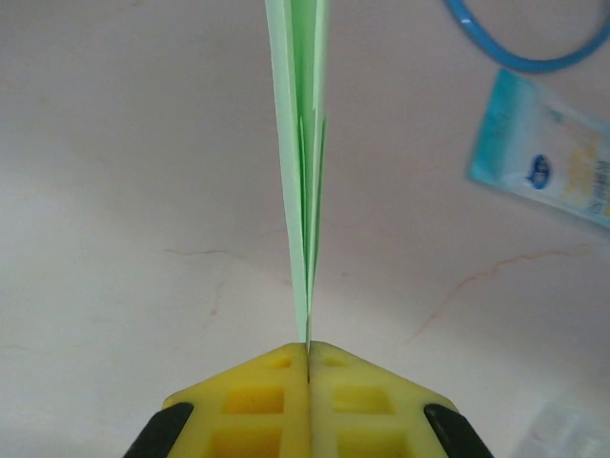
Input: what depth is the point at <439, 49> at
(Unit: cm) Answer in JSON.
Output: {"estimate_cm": 26.6}
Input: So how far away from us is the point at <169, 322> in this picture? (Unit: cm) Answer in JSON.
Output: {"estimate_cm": 20.8}
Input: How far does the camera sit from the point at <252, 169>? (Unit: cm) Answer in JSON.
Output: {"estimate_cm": 22.7}
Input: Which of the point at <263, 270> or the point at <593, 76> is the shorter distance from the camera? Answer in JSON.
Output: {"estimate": "point at <263, 270>"}
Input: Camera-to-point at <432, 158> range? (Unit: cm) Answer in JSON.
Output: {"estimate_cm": 25.5}
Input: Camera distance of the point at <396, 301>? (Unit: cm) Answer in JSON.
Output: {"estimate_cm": 23.9}
